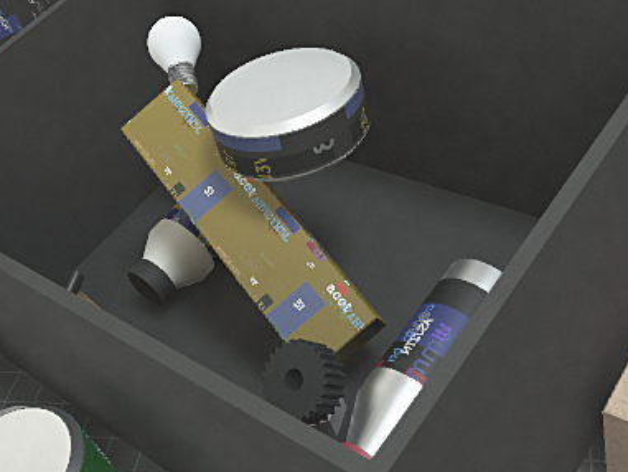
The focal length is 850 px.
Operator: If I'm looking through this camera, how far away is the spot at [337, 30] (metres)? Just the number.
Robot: 0.523
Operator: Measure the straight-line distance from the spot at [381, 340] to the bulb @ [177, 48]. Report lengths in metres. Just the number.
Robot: 0.216
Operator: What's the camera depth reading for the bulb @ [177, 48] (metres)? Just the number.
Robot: 0.514
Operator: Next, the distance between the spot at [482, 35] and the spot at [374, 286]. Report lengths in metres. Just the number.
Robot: 0.167
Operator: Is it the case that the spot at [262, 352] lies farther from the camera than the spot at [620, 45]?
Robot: Yes
